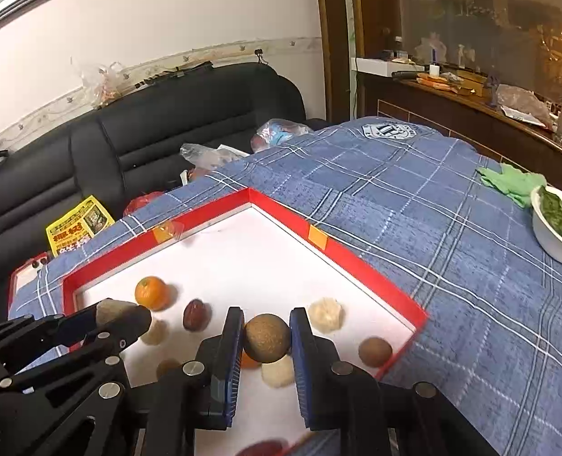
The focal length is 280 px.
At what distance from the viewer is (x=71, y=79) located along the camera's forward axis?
866 millimetres

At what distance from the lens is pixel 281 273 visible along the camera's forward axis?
0.884 feet

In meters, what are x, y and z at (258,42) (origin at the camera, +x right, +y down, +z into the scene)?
(-0.101, -0.986, 1.227)

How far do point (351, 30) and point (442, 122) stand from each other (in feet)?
2.46

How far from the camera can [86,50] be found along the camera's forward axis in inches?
32.71

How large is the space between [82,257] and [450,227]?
47.9cm

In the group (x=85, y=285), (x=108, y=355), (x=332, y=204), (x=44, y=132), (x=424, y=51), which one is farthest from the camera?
(x=44, y=132)

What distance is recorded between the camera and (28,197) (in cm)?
79.1

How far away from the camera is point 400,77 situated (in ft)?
2.69

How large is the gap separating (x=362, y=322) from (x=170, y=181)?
976 mm

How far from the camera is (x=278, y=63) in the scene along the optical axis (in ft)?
4.34

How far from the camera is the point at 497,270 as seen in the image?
0.25 metres

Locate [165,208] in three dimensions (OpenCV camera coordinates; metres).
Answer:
(-0.164, -0.030, 0.371)

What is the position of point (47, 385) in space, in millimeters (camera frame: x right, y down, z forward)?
(-96, 62, 69)

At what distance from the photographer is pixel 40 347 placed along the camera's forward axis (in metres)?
0.11

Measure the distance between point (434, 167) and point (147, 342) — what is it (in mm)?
502

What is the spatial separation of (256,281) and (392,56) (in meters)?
1.17

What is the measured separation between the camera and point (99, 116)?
0.91 m

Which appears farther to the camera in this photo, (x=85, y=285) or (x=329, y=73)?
(x=329, y=73)

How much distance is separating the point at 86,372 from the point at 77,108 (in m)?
1.38

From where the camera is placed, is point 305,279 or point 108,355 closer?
point 108,355

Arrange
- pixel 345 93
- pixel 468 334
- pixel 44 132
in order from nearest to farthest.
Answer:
pixel 468 334, pixel 44 132, pixel 345 93

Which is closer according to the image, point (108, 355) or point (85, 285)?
point (108, 355)
